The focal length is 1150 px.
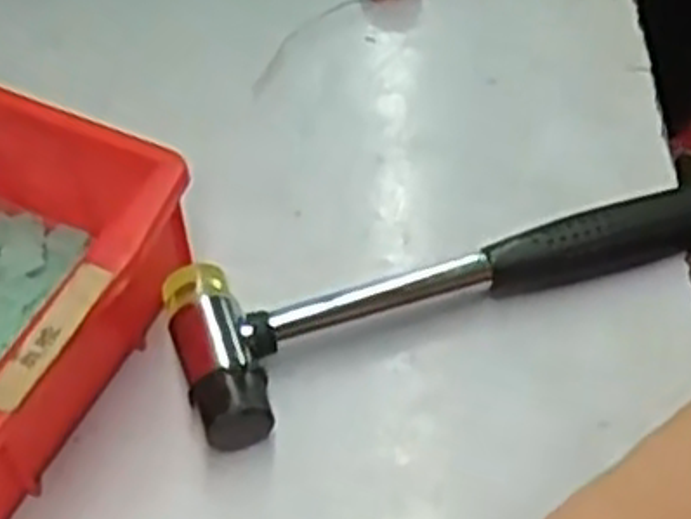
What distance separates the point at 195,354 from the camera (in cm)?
36.0

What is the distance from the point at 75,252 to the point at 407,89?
0.462 ft

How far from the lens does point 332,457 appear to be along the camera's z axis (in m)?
0.360

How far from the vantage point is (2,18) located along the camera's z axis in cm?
49.1

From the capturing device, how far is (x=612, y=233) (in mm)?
383

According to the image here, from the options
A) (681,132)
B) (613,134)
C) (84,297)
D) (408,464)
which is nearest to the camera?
(84,297)

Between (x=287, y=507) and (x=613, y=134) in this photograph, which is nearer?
(x=287, y=507)

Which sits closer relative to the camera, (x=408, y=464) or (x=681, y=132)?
(x=408, y=464)

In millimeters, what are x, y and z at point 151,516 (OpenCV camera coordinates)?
(-58, 78, 351)

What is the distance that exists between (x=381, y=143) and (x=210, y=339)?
0.374 ft

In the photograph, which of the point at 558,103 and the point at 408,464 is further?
the point at 558,103

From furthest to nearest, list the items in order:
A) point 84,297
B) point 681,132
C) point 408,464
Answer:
point 681,132
point 408,464
point 84,297

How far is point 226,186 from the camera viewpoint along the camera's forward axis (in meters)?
0.437

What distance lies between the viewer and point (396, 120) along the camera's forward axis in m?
0.436

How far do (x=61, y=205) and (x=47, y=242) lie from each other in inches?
0.60

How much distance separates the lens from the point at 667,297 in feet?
1.274

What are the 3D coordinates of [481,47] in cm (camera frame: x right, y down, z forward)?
(5.5, -8.5, 45.7)

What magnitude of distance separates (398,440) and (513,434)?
36 millimetres

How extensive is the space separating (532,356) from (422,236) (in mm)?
63

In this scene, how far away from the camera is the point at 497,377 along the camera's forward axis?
371mm

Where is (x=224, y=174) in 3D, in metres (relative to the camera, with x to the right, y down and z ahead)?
(-0.046, -0.033, 0.439)

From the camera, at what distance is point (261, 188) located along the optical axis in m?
0.429

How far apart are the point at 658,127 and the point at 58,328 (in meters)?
0.236
